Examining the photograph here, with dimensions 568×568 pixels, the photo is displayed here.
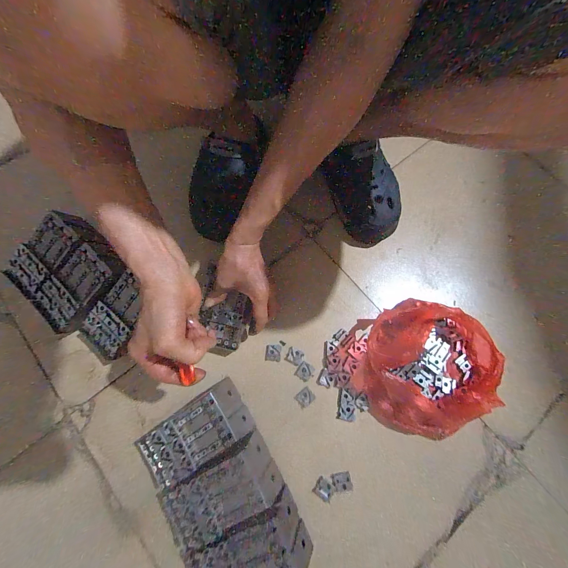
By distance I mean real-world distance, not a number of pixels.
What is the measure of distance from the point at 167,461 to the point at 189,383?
175mm

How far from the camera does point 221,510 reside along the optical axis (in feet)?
1.163

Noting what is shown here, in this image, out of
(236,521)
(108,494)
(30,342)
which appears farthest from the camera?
(30,342)

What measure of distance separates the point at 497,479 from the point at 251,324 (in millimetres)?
452

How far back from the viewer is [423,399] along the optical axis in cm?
41.3

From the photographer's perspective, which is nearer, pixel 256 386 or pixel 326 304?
pixel 256 386

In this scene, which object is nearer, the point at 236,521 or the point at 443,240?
the point at 236,521

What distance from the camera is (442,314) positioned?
16.43 inches

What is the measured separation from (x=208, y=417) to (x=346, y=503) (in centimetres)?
24.0

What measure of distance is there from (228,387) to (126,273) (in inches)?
9.49

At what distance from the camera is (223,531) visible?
34.9 centimetres

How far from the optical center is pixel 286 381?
0.444 m

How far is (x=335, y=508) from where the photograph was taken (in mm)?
393

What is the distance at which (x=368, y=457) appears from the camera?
1.379 ft

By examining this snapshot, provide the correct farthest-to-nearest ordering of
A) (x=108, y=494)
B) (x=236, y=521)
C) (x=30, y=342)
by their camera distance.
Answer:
1. (x=30, y=342)
2. (x=108, y=494)
3. (x=236, y=521)

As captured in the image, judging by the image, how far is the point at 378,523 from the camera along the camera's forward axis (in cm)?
39.5

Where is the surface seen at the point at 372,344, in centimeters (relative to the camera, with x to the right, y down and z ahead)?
(15.2, 10.4, 45.9)

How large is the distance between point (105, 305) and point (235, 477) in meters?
0.320

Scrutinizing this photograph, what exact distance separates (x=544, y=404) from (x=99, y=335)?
30.17 inches

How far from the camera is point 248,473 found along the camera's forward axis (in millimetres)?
361

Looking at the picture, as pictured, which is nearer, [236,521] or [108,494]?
[236,521]

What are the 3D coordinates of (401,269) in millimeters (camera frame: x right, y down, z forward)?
(223, -28, 511)

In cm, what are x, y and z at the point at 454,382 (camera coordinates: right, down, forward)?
(28.3, 16.3, 44.6)
